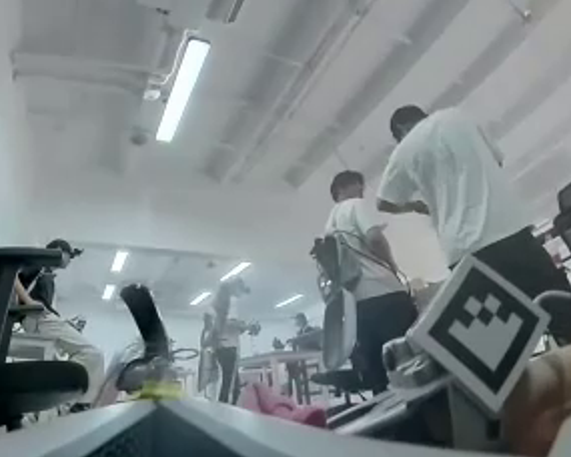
Operator: what is the distance from camera to point (307, 107) minus the distance to point (63, 397)
In centimeters, please. No need to be exact.
Robot: about 311 cm
Operator: If I'm looking through this camera, how far away is point (123, 173), in centimeters? No need to be exact.
Robot: about 351 cm
Operator: I'd like the distance from the camera to point (243, 19). In centimeters, please. No need to be exact.
Robot: about 249 cm
